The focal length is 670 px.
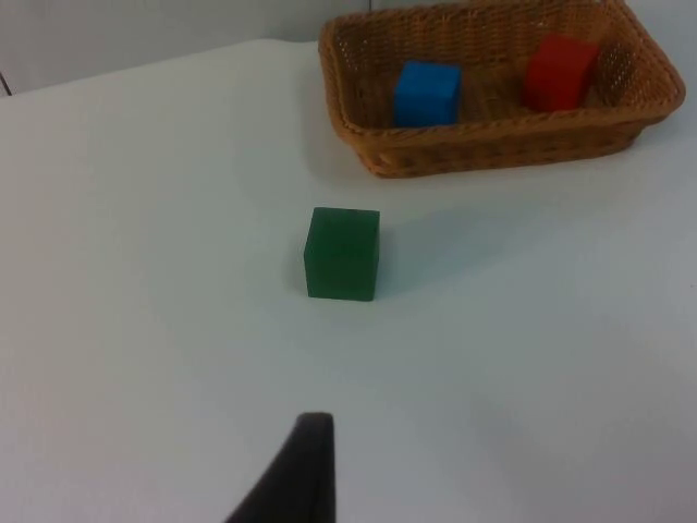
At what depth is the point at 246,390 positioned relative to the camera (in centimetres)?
45.5

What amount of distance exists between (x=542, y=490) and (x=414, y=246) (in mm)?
211

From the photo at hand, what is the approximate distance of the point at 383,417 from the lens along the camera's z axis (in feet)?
1.438

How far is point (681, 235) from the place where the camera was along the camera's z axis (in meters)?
0.534

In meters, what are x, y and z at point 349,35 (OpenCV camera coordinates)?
(-0.004, -0.228, 0.642)

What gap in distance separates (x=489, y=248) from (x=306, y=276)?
15.1cm

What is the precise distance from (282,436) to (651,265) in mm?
307

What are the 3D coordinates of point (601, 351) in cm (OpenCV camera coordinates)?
(17.2, 5.4, 46.7)

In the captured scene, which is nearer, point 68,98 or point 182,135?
point 182,135

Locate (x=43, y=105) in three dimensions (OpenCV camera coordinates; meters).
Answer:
(-0.310, -0.169, 0.675)

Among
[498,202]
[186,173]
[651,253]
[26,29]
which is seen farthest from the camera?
[26,29]

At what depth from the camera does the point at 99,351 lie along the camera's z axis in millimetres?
479

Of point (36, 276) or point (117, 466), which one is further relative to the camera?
point (36, 276)

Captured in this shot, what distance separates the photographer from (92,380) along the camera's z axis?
463 millimetres

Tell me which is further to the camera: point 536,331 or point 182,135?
point 182,135

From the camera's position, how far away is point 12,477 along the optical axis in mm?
419

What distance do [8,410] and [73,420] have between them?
47mm

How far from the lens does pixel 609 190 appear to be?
570 mm

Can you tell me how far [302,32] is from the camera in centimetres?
75.5

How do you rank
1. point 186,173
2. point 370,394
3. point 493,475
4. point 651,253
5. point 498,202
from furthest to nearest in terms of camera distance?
point 186,173, point 498,202, point 651,253, point 370,394, point 493,475

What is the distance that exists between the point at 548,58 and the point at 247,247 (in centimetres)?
31.0

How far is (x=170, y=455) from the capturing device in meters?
0.426

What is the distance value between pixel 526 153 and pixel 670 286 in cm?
15.9
